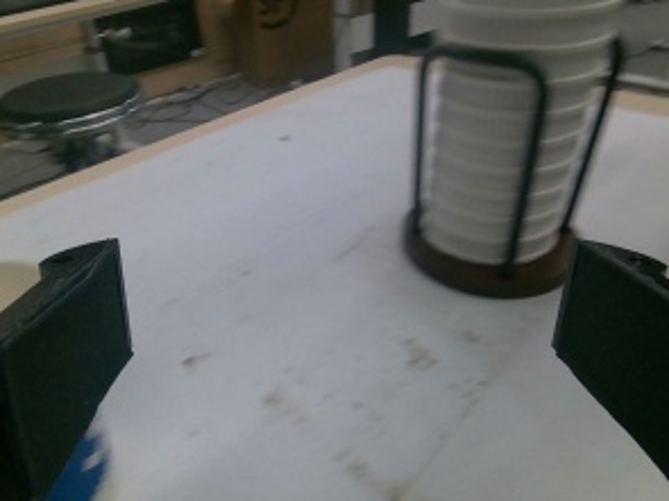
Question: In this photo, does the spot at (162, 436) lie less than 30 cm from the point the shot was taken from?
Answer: Yep.

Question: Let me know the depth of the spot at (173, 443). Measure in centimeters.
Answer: It's roughly 21 cm from the lens.

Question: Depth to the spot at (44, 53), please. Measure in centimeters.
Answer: It's 183 cm away.

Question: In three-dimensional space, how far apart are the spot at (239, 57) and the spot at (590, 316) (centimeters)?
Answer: Approximately 296 cm.

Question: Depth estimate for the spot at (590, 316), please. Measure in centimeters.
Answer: Maybe 9 cm.

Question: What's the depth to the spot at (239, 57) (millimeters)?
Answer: It's 2767 mm away.

